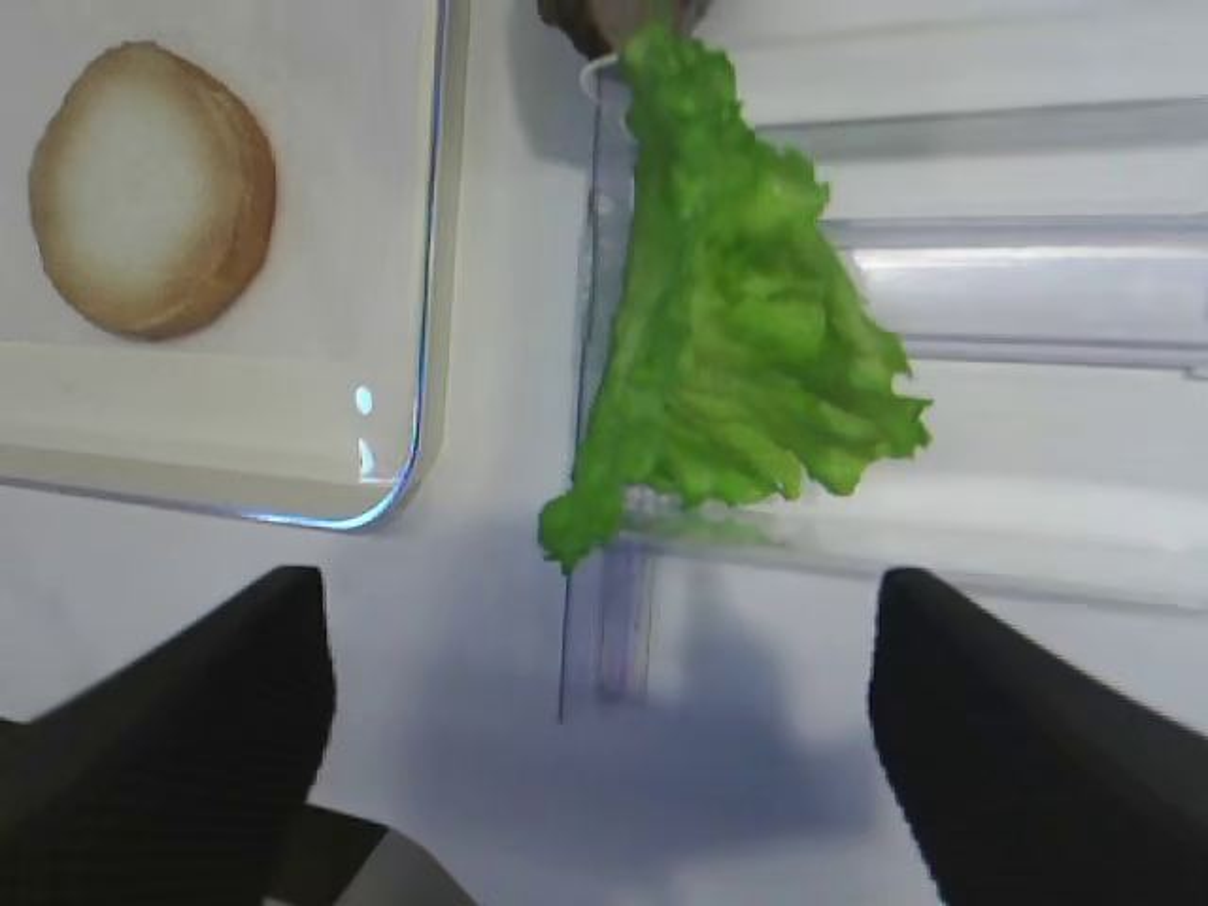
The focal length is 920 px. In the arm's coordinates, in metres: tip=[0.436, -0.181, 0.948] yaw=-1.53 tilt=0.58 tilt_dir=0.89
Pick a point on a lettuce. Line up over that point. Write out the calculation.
Lettuce: pixel (737, 321)
Where the gripper would land: (826, 516)
Gap right in the image ~ -0.002 m
Gap up in the image ~ 0.045 m
Image right, in the arm's axes = (cos(yaw), sin(yaw)) = (cos(-1.53), sin(-1.53)) = (0.041, -0.999)
Image up, in the arm's axes = (-sin(yaw), cos(yaw)) = (0.999, 0.041)
Move = gap right * image right + gap up * image up = -0.002 * (0.041, -0.999) + 0.045 * (0.999, 0.041) = (0.045, 0.004) m
New position = tip + move = (0.436, -0.181) + (0.045, 0.004) = (0.481, -0.177) m
Distance to move = sqrt(0.045**2 + 0.004**2) = 0.045 m
Lined up before moving (within 0.02 m)? 0.045 >= 0.02, so no
